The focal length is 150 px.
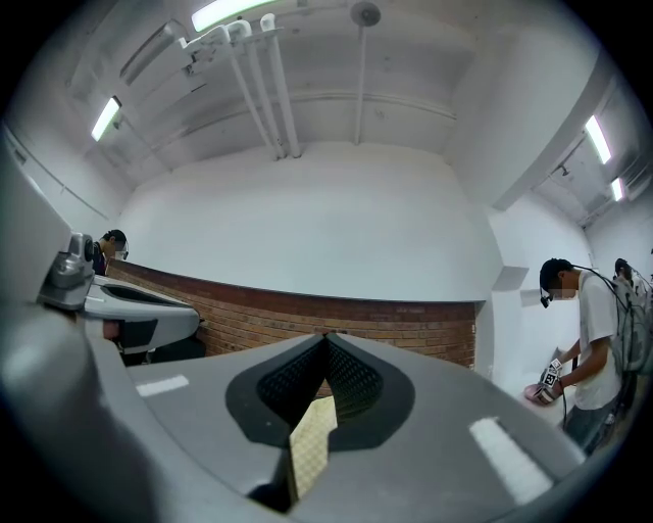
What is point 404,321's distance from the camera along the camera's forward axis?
3.210 ft

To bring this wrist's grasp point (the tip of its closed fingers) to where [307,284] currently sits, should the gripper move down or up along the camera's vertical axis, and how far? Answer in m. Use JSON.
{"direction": "down", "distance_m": 0.119}

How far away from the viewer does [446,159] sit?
1331 mm

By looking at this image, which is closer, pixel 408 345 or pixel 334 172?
pixel 408 345

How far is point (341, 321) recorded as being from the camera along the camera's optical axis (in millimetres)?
1016

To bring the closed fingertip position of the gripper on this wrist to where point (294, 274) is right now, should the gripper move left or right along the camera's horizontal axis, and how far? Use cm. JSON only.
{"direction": "left", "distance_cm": 20.4}

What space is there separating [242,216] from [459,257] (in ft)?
5.98

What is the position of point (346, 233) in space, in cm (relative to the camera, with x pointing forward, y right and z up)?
(109.5, 15.0, 17.9)

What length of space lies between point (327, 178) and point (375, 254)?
829mm

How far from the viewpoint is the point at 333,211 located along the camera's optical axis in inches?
46.00

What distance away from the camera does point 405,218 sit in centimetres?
110.8

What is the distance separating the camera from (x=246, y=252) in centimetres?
110.1

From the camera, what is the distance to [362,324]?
998mm

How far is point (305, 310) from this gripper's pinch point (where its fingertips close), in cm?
101.3

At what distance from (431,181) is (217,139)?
2.57m

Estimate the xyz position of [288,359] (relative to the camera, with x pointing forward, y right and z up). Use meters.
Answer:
(0.070, -0.019, -0.052)

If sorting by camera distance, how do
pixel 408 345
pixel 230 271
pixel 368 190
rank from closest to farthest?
pixel 408 345, pixel 230 271, pixel 368 190

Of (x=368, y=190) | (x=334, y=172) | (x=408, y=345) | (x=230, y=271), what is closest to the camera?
(x=408, y=345)

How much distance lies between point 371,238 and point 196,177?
235.0 cm

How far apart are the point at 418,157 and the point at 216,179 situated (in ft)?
7.66

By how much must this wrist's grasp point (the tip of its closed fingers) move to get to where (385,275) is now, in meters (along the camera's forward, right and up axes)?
(0.863, 0.399, -0.060)

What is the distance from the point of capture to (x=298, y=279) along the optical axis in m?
1.00

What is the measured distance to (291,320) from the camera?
1.04 meters

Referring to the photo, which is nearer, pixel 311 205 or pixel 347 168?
pixel 311 205

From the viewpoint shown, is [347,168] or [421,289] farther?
[347,168]

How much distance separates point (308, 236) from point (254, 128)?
1548 mm

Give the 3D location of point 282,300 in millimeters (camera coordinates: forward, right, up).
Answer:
(1092, -322, -316)
